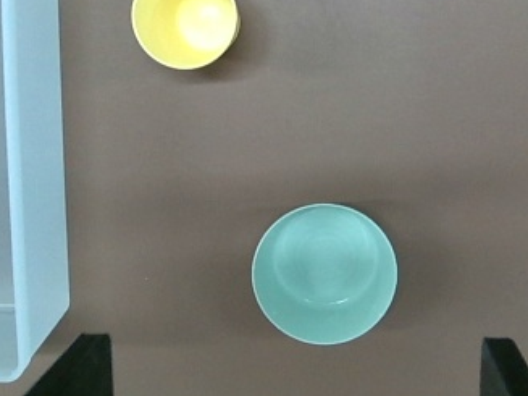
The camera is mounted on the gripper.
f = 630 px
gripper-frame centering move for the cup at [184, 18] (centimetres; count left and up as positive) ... [+12, +11]
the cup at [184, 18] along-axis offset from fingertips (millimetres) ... 376
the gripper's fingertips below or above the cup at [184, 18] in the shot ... below
